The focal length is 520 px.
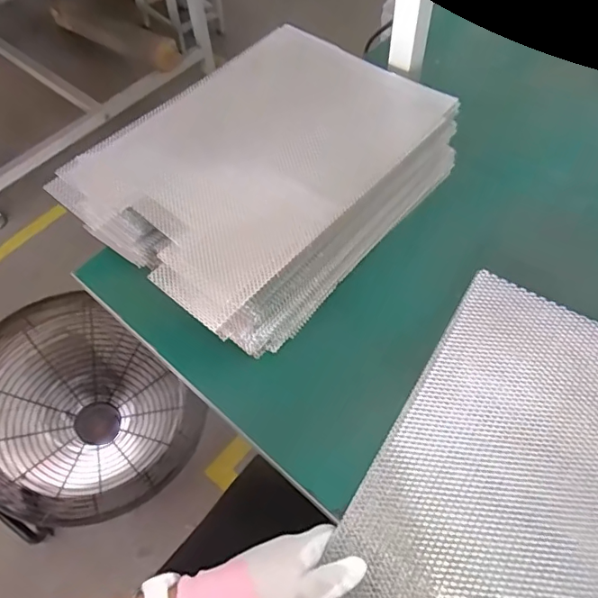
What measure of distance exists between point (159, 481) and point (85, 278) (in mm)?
626

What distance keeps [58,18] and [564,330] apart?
2.192m

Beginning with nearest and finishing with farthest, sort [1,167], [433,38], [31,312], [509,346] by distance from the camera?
[509,346] < [433,38] < [31,312] < [1,167]

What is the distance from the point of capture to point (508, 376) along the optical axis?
0.475 m

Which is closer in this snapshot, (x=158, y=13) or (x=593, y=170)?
(x=593, y=170)

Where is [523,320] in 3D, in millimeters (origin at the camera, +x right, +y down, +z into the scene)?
(217, 20, 498)

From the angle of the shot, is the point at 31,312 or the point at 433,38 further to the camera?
the point at 31,312

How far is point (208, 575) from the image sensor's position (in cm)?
37.9

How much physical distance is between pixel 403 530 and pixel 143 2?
214.1 centimetres

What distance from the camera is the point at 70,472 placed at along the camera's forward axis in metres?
0.937

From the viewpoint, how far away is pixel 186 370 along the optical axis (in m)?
0.761

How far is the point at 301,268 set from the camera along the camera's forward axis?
0.473 metres

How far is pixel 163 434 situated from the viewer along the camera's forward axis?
1032 mm

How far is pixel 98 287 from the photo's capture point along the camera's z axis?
60.8 cm

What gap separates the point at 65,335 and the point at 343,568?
715mm

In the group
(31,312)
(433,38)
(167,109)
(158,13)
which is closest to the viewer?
(167,109)

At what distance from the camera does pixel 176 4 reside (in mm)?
1795

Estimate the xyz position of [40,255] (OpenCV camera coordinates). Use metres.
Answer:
(-0.795, -0.134, 1.586)

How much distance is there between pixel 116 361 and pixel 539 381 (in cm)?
73.1

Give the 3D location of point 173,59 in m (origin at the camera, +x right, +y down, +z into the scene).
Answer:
(-0.411, -0.782, 1.688)

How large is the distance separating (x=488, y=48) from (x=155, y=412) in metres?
0.828

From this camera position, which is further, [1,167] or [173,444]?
[1,167]

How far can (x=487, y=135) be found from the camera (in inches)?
29.59
